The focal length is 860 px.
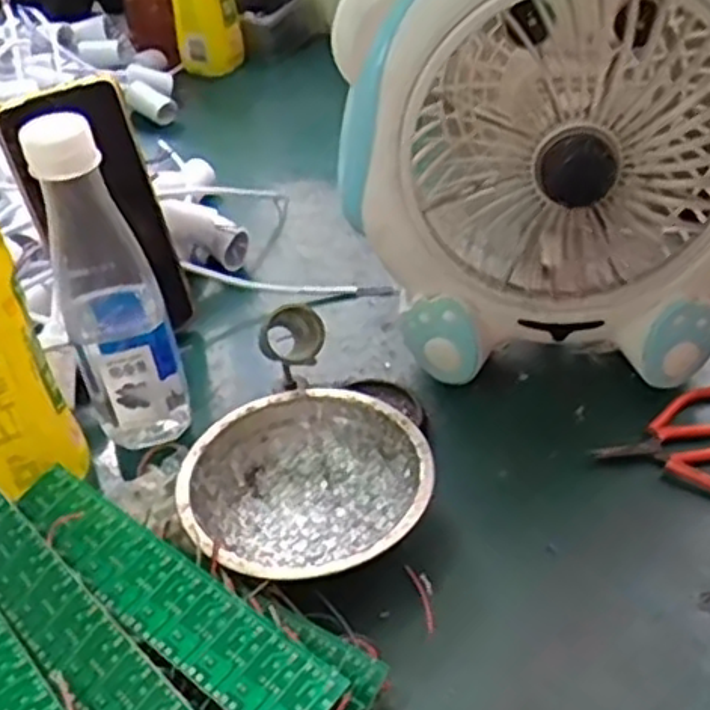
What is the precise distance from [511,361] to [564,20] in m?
0.219

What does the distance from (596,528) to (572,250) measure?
229 mm

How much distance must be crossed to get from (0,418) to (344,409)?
0.179 metres

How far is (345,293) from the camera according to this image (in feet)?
2.079

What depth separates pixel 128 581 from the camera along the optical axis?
0.397 m

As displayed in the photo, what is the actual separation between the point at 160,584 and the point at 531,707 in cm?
17.5

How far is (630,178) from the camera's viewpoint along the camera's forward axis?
1.503ft

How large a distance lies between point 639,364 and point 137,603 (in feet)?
1.049

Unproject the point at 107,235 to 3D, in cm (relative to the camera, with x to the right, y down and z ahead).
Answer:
(-12.7, -6.1, 45.4)

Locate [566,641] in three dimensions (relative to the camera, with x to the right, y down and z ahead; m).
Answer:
(0.100, 0.135, 0.396)

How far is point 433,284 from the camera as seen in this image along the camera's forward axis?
1.686ft

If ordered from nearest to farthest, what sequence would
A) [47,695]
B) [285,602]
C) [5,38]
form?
[47,695]
[285,602]
[5,38]

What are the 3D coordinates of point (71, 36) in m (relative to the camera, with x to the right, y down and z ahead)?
(-0.291, -0.327, 0.925)

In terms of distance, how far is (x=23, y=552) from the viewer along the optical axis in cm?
40.4

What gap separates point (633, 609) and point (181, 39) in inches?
31.52

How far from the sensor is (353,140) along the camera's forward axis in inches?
19.48

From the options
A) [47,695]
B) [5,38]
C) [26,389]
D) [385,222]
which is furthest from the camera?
[5,38]

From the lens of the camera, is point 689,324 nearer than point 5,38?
Yes

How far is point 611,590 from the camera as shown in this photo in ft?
1.370

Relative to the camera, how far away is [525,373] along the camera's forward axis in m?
0.548

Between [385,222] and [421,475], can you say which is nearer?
[421,475]

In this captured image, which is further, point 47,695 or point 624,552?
point 624,552

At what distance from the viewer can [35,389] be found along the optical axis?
0.461m
